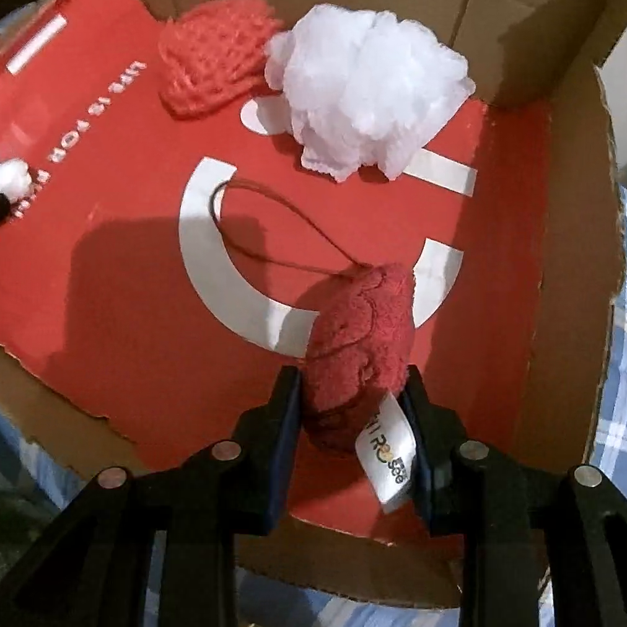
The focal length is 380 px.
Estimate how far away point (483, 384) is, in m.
0.137
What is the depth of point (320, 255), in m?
0.167
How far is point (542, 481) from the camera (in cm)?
6.8
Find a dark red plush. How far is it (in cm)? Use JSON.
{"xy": [364, 347], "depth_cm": 10.6}
